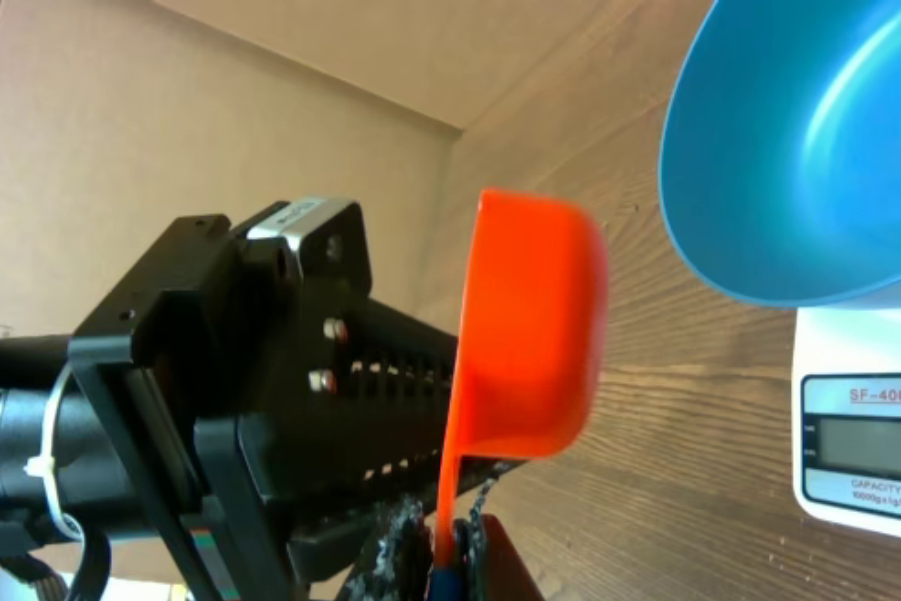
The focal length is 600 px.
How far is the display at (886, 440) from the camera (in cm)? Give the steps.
Physical size ≈ 1.9 cm
Endpoints: (884, 472), (888, 422)
Size in pixels = sqrt((888 - 884)^2 + (472 - 422)^2) = 50 px
Depth = focal length * physical size / size in pixels = 600 * 1.9 / 50 = 22.8 cm
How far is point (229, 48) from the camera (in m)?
0.788
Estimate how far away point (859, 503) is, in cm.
23.8
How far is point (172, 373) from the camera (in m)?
0.120
